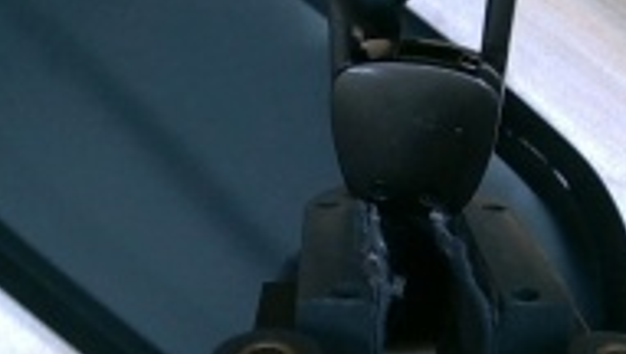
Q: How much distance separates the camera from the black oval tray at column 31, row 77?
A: In camera coordinates, the black oval tray at column 31, row 77 has a depth of 26.5 cm.
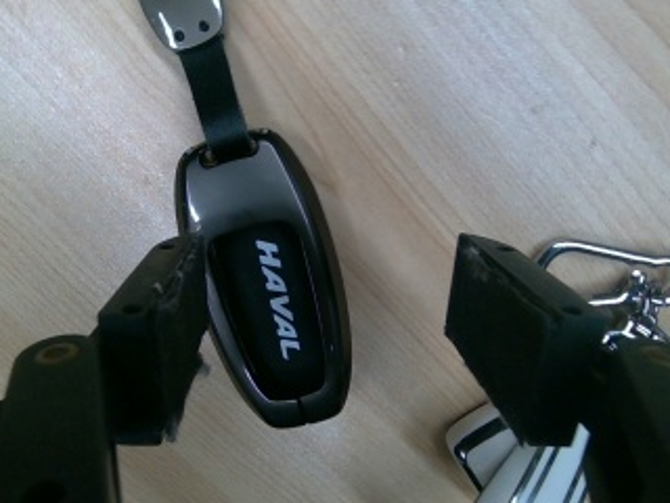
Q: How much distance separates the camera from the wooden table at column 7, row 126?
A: In camera coordinates, the wooden table at column 7, row 126 has a depth of 12.1 cm.
